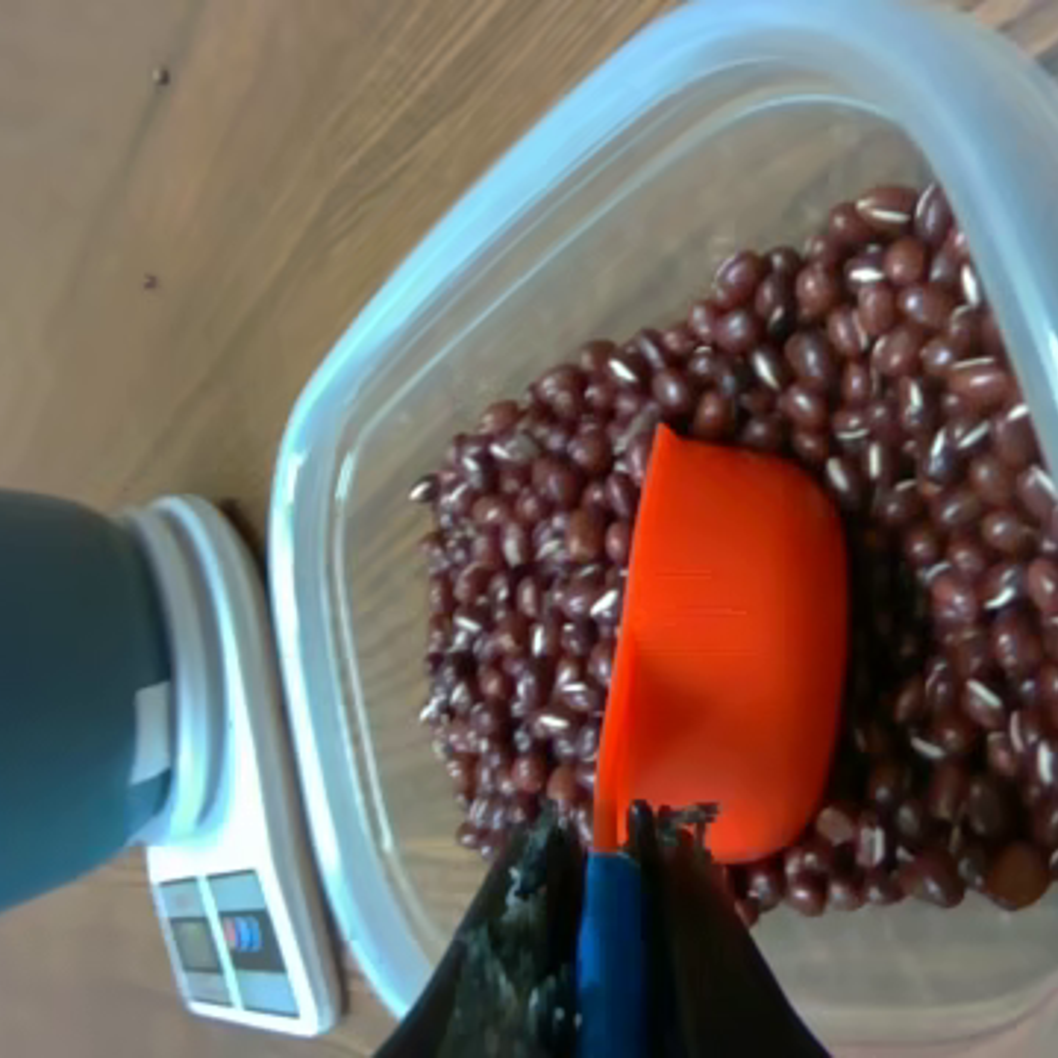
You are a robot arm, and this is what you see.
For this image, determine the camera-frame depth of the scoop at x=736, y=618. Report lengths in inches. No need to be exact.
approximately 5 in
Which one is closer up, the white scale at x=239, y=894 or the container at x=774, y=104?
the container
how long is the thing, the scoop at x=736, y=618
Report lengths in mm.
approximately 47 mm
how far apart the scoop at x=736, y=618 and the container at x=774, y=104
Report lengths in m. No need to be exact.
approximately 0.06 m
